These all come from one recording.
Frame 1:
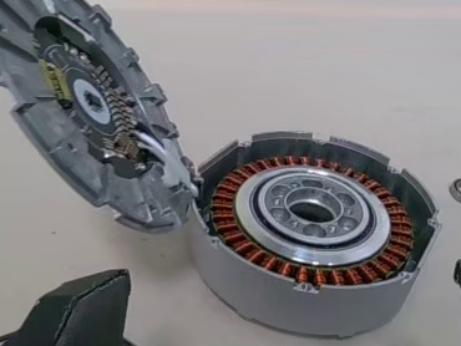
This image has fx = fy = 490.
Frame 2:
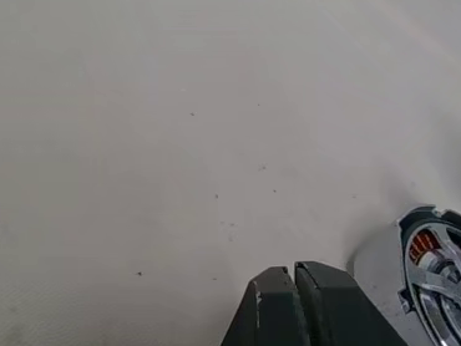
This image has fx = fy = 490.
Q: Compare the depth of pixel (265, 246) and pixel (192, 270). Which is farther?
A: pixel (265, 246)
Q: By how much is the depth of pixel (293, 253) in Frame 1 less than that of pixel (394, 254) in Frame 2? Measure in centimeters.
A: 2.6 cm
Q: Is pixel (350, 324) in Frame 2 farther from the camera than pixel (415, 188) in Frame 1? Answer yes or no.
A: no
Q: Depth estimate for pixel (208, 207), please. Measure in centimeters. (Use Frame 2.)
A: 17.0 cm
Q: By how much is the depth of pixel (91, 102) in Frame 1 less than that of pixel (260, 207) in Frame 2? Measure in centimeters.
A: 3.6 cm
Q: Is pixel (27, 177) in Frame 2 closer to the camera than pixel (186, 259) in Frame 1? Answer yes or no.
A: yes
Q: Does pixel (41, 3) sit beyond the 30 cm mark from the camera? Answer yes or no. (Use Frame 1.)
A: no
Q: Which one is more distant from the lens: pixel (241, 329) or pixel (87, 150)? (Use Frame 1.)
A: pixel (241, 329)
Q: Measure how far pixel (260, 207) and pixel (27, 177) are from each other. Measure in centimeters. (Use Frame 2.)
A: 8.3 cm
